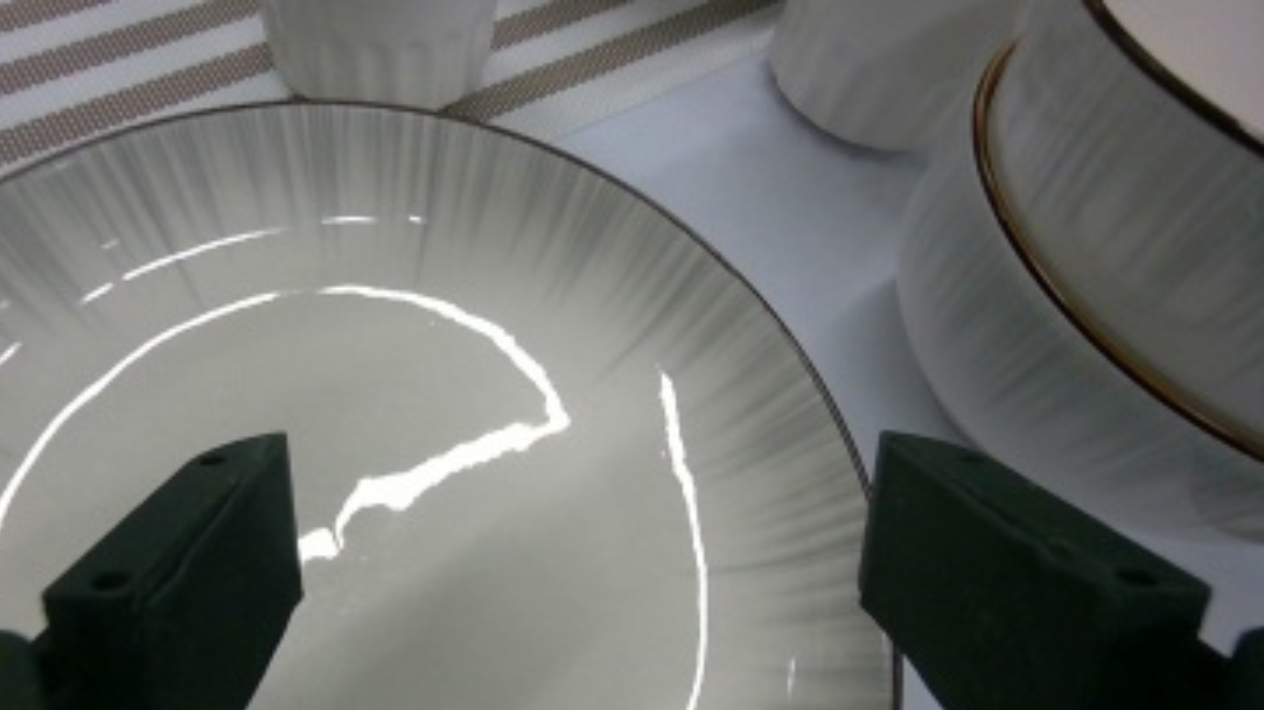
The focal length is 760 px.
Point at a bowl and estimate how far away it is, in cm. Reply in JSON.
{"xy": [1048, 403], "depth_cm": 13.9}
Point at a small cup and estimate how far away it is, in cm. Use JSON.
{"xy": [365, 50], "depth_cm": 18.1}
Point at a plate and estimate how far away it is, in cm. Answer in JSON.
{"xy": [586, 659], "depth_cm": 14.4}
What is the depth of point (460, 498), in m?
0.15
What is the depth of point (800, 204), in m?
0.21
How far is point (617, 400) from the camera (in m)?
0.16
